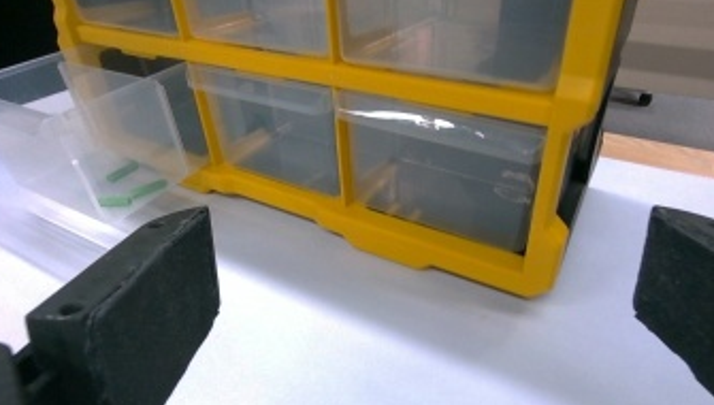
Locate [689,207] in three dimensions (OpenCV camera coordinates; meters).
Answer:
(0.242, 0.004, 0.321)

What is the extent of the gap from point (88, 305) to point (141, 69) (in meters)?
0.375

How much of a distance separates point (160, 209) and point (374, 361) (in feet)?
0.720

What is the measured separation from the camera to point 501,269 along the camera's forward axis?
0.250m

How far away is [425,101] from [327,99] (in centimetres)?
6.1

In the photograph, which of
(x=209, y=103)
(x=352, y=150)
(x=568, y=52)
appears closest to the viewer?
(x=568, y=52)

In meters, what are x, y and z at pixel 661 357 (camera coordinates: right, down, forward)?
(0.151, 0.076, 0.220)

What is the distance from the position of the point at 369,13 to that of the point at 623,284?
0.688 ft

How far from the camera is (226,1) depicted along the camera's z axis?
0.283 metres

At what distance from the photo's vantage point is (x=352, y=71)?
0.822ft

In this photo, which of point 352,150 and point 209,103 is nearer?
point 352,150

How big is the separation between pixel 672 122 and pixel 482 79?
193.0 centimetres

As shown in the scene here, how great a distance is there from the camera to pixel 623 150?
0.446 m

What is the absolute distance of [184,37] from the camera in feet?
1.024

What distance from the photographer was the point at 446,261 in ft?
0.888

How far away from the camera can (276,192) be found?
335mm

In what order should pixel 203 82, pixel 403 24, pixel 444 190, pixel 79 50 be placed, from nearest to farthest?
1. pixel 403 24
2. pixel 444 190
3. pixel 203 82
4. pixel 79 50

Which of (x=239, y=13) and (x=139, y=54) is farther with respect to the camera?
(x=139, y=54)

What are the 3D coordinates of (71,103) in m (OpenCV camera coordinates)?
(-0.225, -0.078, 0.376)

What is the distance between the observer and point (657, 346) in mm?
225

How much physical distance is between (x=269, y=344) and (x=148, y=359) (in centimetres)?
18.6

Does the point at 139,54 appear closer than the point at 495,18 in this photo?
No

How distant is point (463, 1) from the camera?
0.669 feet
